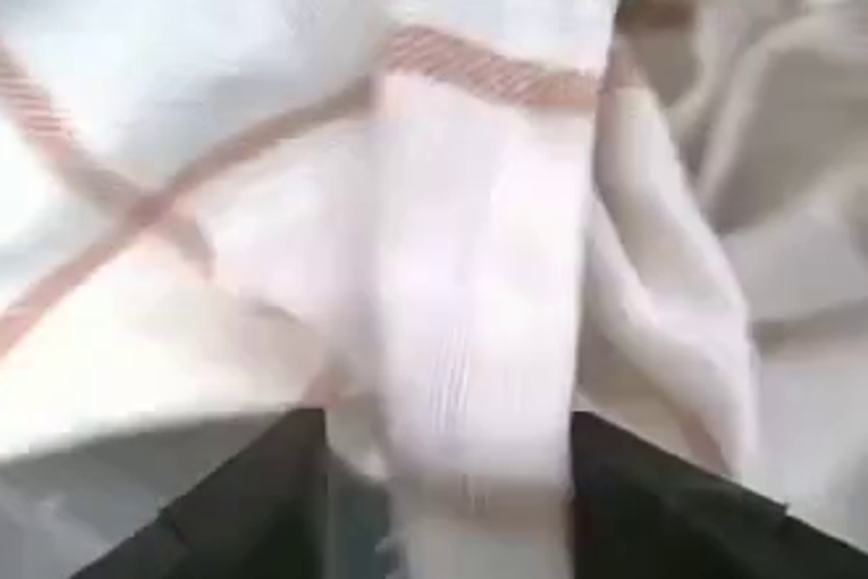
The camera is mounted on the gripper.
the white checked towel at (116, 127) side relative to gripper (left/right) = Left
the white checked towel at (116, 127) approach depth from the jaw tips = 4 centimetres
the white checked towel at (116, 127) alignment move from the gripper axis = Left by 5 centimetres, then up by 3 centimetres
